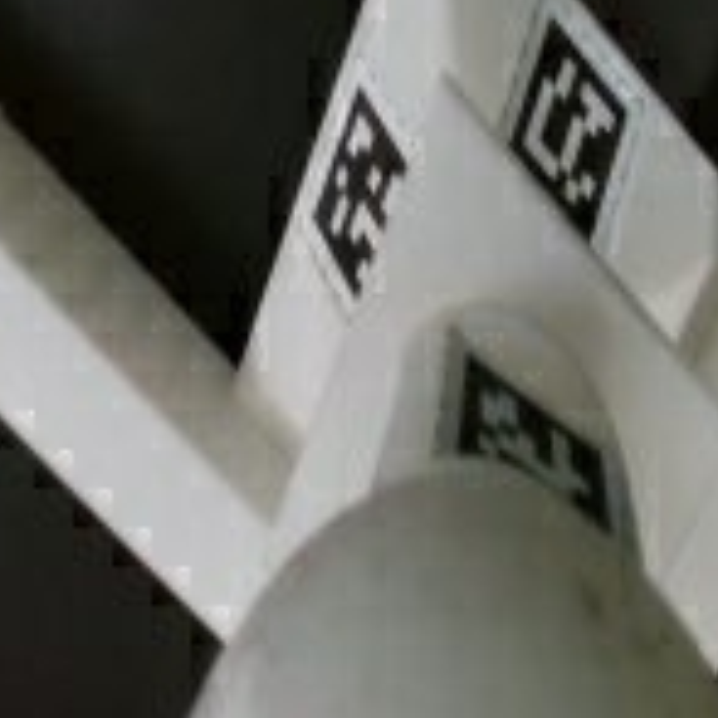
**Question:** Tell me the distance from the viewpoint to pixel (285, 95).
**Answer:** 18.3 cm

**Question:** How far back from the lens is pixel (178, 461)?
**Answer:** 17.4 cm

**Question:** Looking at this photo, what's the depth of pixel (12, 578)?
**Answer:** 21.9 cm

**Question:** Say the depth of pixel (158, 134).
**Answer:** 18.9 cm

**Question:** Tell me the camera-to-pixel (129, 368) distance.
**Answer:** 17.6 cm

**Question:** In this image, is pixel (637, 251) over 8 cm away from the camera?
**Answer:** Yes

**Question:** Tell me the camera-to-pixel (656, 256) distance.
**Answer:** 16.1 cm

